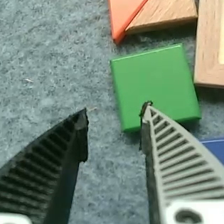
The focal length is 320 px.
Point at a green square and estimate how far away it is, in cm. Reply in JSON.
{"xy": [155, 84], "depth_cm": 14.5}
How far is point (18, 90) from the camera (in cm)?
17.0
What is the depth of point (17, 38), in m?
0.18
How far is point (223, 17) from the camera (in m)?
0.15
